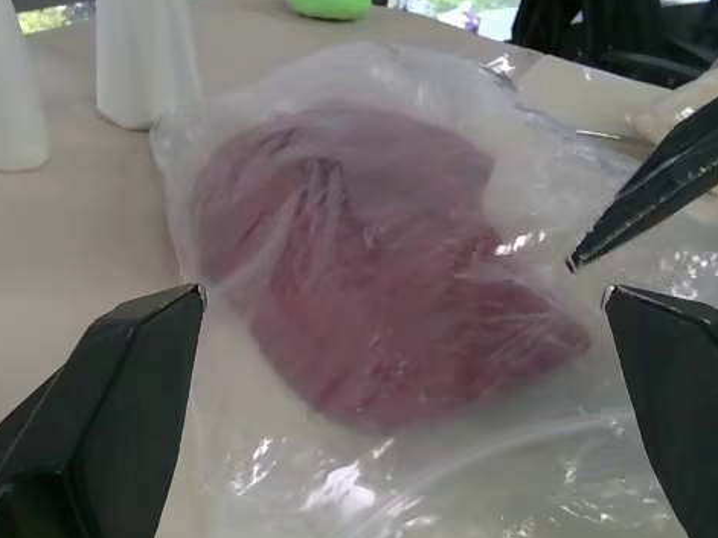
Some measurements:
### What depth does the camera see the spot at (x=298, y=374) at? In millimeters, please. Roughly is fine.
Approx. 227 mm

### Do you think the spot at (x=323, y=386) or the spot at (x=455, y=44) is closer to the camera?
The spot at (x=323, y=386)

### How far does the spot at (x=173, y=11) lie from the point of view of this shot? In millimeters, please. Roughly is fine.
Approx. 380 mm

### the spot at (x=182, y=113) or the spot at (x=99, y=441) nearer to camera
The spot at (x=99, y=441)

### Can you estimate how far the spot at (x=674, y=496) is from the spot at (x=173, y=11)? In millimeters, please. Roughly is fine.
Approx. 392 mm

